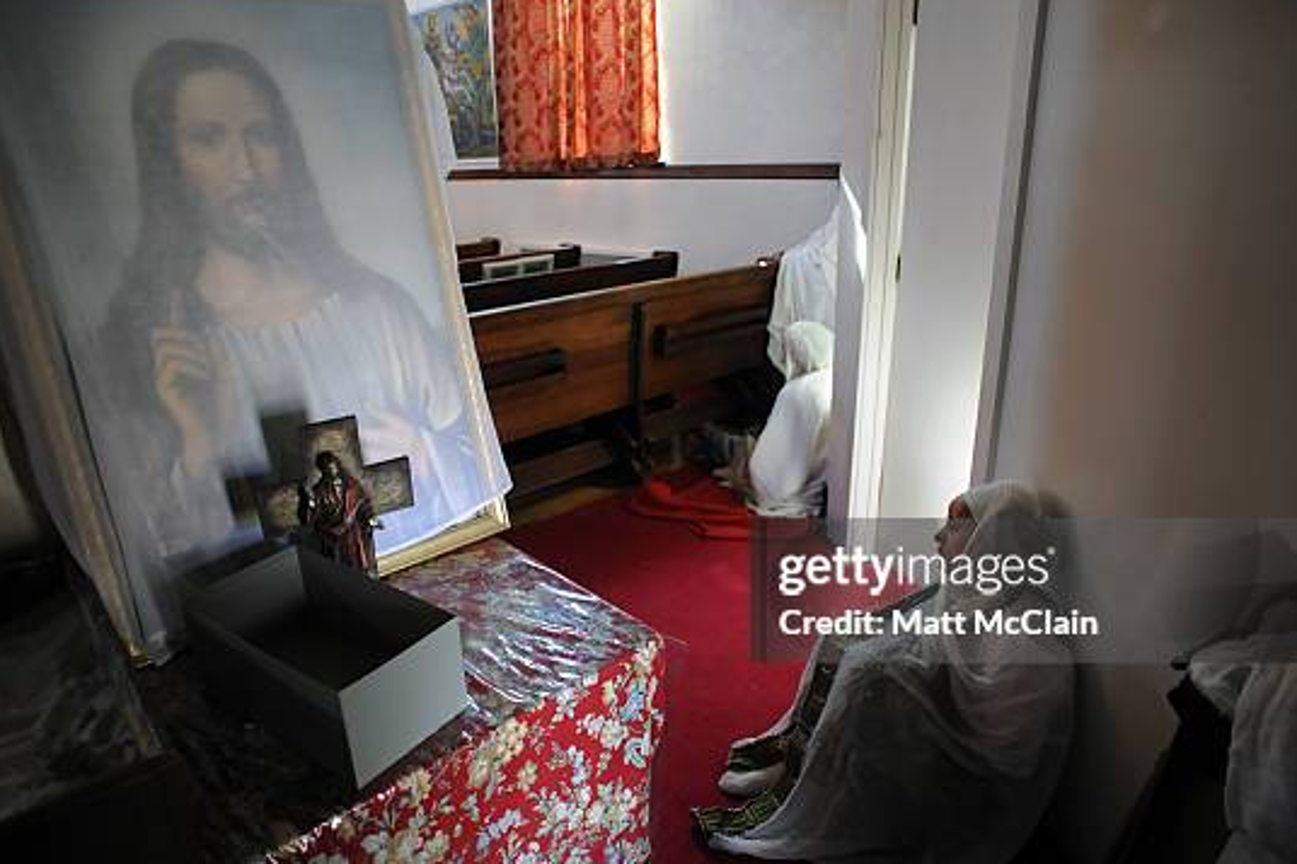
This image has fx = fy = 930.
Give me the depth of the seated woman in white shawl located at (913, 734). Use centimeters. 196cm
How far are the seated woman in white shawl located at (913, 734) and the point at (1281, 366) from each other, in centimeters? 98cm
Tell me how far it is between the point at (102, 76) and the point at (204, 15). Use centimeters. 21cm
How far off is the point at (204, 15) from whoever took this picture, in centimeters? 165cm
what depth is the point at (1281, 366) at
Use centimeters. 153cm
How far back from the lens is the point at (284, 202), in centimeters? 174cm
